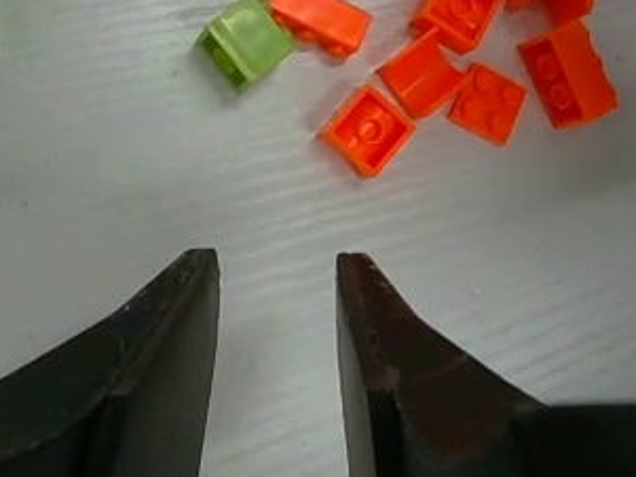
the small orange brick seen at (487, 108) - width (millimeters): 16
